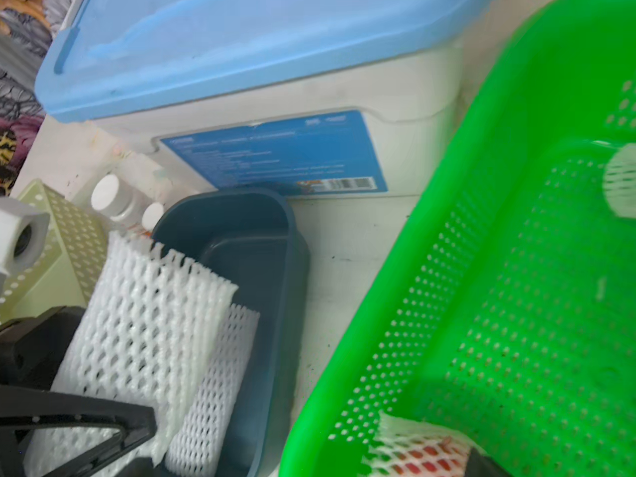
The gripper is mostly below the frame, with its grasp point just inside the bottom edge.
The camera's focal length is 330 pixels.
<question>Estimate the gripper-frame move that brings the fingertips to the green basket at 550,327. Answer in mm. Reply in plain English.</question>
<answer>Move the gripper 167 millimetres right, 45 millimetres down and 135 millimetres forward.</answer>
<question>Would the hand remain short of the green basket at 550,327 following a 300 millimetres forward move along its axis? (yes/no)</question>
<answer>No.</answer>
